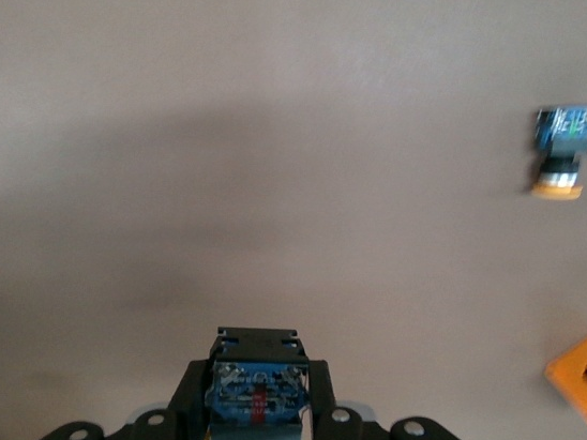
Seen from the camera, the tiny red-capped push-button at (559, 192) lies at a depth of 373 millimeters.
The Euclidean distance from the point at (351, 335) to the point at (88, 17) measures 400 millimeters.
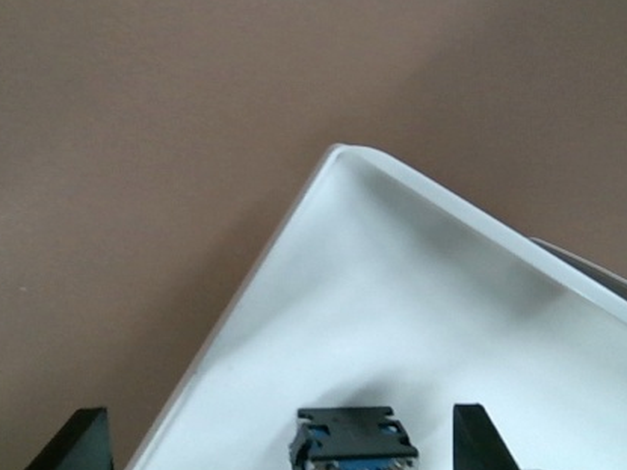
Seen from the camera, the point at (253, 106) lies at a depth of 311 millimeters.
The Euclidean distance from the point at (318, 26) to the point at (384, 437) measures 212 millimeters.
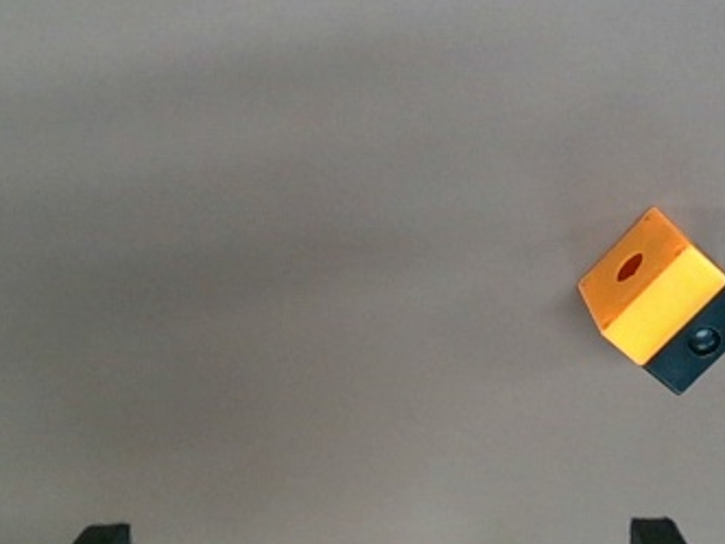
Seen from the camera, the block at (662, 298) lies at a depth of 465 millimeters.
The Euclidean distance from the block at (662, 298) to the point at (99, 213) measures 344 millimeters.
